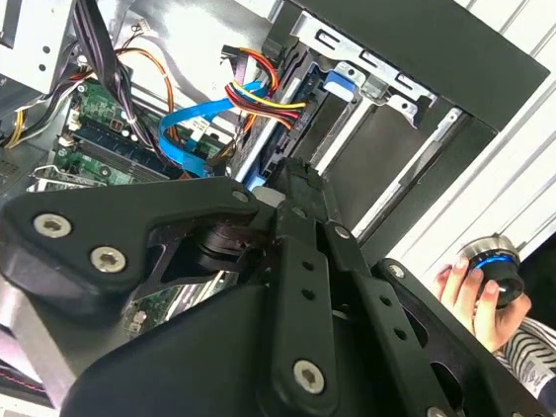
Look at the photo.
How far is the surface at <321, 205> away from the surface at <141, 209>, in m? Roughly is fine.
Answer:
My estimate is 0.08 metres.
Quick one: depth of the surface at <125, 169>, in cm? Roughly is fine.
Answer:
Roughly 37 centimetres.
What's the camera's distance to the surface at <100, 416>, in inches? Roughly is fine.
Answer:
The surface at <100, 416> sits about 2 inches away.
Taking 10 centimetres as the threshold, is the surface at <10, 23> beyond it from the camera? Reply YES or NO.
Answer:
YES
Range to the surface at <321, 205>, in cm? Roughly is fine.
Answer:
It's about 15 centimetres away.
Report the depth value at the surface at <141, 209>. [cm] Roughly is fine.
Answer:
It's about 9 centimetres away.
